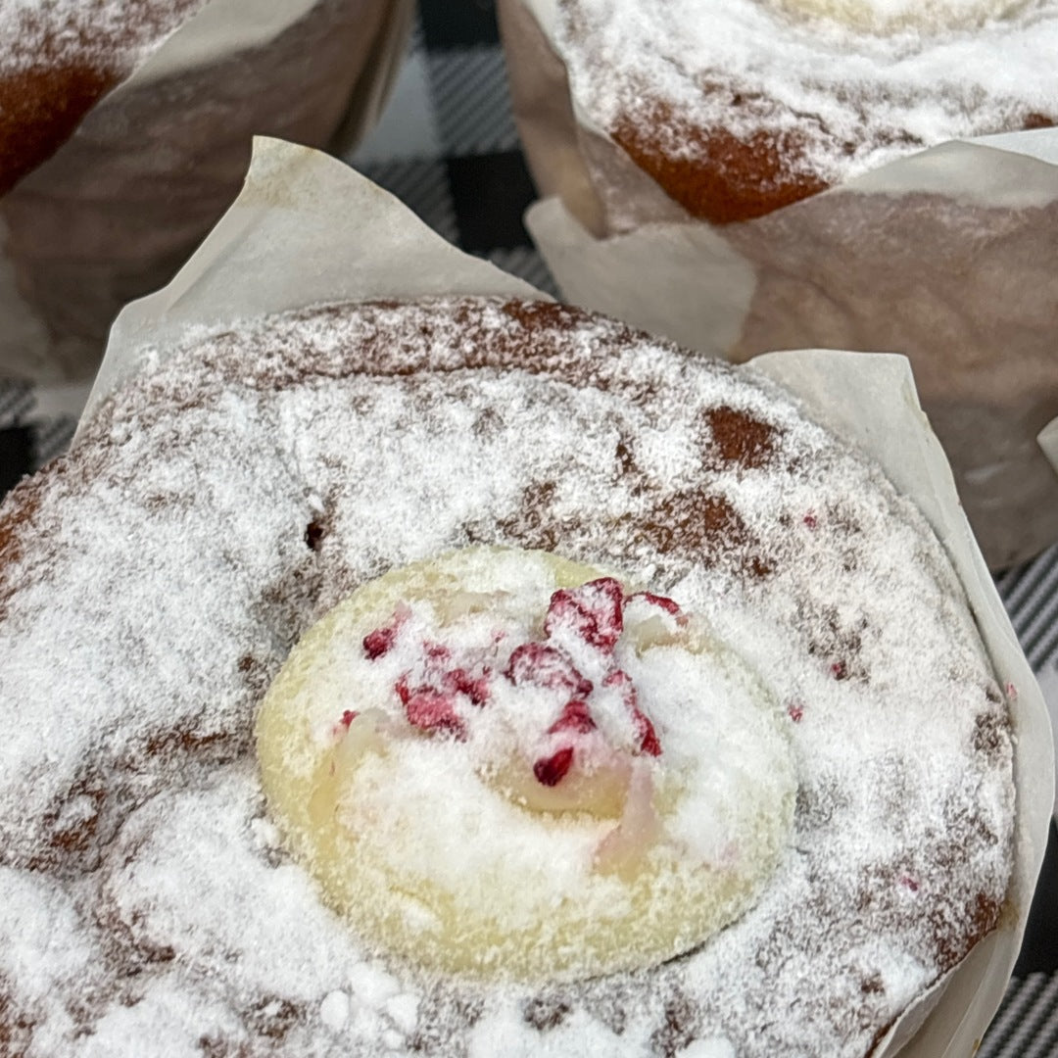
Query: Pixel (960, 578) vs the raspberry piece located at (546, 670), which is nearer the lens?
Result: The raspberry piece located at (546, 670)
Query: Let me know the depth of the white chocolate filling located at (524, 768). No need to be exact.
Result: Approx. 15 cm
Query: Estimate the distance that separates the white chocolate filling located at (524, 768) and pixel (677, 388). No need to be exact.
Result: Approx. 5 cm
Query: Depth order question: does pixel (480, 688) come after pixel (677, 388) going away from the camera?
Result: Nope
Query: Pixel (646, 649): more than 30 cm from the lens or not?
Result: Nope
